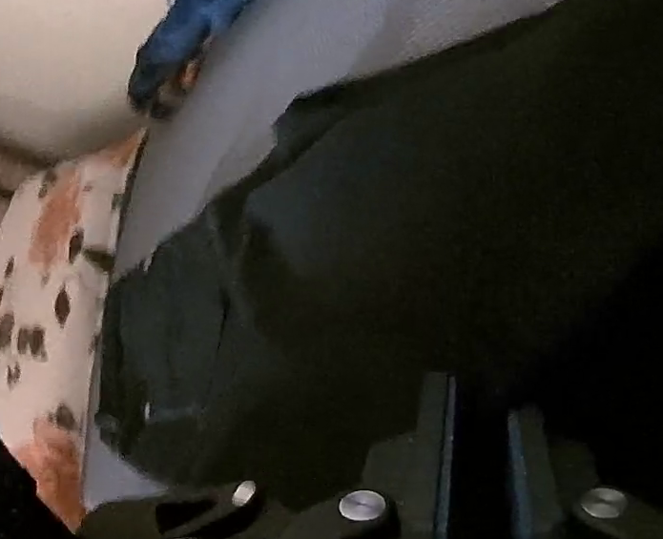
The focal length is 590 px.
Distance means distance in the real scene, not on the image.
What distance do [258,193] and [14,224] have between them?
0.88 meters

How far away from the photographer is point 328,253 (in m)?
0.27

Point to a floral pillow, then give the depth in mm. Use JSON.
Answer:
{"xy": [36, 297], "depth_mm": 883}

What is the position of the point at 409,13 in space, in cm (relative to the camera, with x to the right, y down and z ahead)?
(3.8, -13.9, 30.0)

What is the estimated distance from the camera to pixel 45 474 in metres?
0.78

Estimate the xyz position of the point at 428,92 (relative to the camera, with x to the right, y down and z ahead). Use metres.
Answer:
(0.040, -0.075, 0.240)

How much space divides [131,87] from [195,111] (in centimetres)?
18.6

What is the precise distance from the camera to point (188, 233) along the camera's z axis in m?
0.41

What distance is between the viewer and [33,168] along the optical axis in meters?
1.22

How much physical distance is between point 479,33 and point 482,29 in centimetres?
1.4

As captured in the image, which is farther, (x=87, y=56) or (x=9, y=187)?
(x=9, y=187)

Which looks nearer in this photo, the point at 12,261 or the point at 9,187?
the point at 12,261

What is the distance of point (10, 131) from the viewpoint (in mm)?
1138

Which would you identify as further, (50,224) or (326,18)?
(50,224)

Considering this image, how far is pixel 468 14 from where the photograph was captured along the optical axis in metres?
0.25

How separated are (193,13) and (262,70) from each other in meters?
0.19

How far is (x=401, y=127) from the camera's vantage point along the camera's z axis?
0.817 feet

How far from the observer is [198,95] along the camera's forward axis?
675 millimetres
